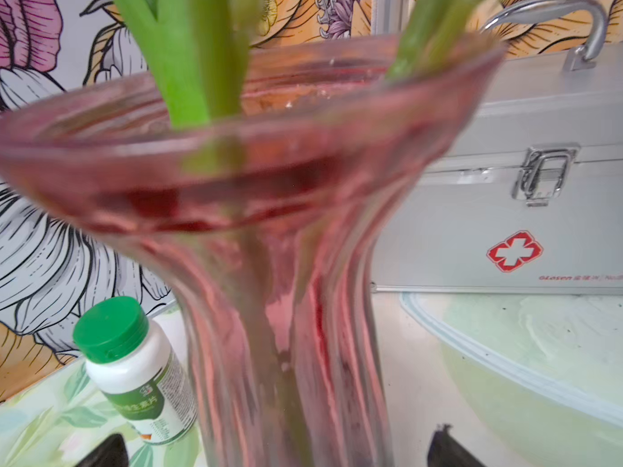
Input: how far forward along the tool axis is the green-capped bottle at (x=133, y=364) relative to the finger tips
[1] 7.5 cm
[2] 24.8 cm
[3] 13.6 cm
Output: 1
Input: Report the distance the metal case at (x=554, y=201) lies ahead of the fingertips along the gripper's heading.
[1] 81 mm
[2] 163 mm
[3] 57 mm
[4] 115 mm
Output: 2
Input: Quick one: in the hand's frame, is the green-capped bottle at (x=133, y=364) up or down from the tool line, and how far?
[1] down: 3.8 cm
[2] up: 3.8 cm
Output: 1
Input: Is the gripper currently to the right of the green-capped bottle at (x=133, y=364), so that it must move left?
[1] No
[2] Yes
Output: 2
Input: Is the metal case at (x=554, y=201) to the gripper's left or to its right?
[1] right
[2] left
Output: 1
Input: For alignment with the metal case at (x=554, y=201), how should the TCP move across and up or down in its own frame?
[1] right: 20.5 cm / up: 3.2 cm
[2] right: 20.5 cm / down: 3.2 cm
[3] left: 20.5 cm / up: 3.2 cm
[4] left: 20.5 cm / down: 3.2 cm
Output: 1
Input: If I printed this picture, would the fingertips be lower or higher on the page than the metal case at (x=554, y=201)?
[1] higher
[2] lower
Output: 2
